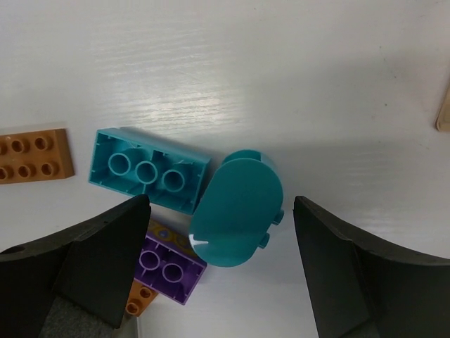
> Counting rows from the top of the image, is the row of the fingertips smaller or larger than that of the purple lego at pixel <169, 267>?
The row number is smaller for the fingertips.
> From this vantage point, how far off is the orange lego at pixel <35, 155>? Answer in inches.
The orange lego at pixel <35, 155> lies at roughly 6.8in from the camera.
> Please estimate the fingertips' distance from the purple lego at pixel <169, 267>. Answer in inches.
Distance from the claw tips to the purple lego at pixel <169, 267> is estimated at 2.2in.
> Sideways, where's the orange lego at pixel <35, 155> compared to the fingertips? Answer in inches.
Measured sideways from the fingers, the position of the orange lego at pixel <35, 155> is 4.6in left.
